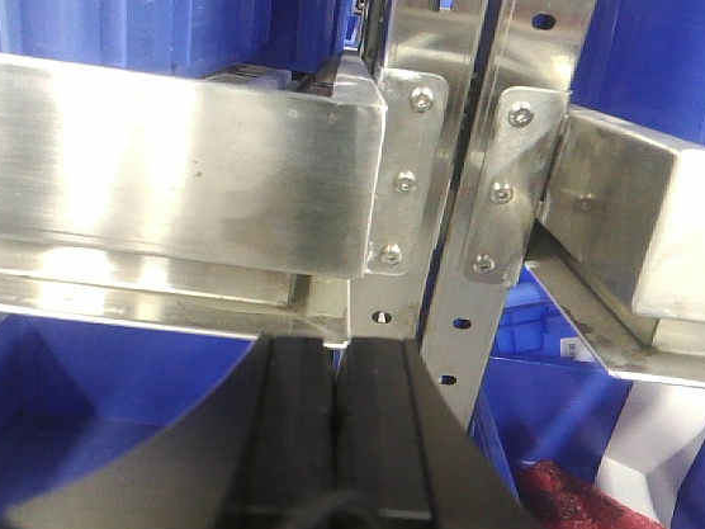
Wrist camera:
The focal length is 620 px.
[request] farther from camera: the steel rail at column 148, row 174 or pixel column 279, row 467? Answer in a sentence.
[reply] Depth comparison of the steel rail at column 148, row 174 and pixel column 279, row 467: the farther is the steel rail at column 148, row 174.
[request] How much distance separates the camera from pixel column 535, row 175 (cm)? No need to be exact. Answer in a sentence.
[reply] In camera coordinates, pixel column 535, row 175 has a depth of 37 centimetres.
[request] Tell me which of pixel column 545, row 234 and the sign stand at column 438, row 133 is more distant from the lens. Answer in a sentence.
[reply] There isn't a sign stand in this view.
